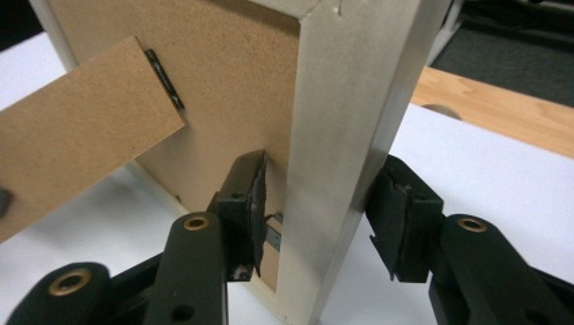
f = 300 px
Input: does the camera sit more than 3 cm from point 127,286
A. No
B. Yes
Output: B. Yes
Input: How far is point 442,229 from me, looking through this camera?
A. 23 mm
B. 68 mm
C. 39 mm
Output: B. 68 mm
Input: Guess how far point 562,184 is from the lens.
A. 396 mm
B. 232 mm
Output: B. 232 mm
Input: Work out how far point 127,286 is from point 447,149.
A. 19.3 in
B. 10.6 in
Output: B. 10.6 in
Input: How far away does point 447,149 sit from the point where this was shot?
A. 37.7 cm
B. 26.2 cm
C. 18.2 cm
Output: B. 26.2 cm
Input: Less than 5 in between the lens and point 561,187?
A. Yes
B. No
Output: B. No
